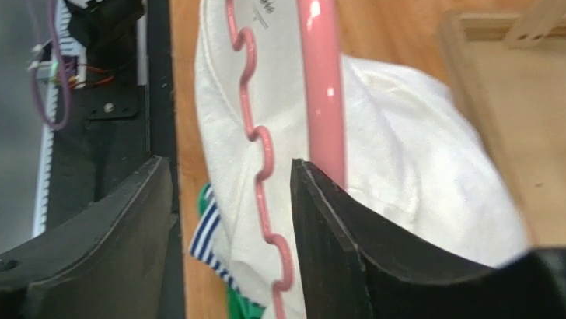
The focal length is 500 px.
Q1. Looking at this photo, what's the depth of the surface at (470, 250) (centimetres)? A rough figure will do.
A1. 39

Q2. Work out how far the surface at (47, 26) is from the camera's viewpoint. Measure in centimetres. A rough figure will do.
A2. 68

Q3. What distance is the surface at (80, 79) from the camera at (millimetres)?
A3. 637

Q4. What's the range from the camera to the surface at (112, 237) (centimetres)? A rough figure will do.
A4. 9

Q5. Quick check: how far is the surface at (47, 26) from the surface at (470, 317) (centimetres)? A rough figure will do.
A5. 76

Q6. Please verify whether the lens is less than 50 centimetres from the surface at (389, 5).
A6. nope

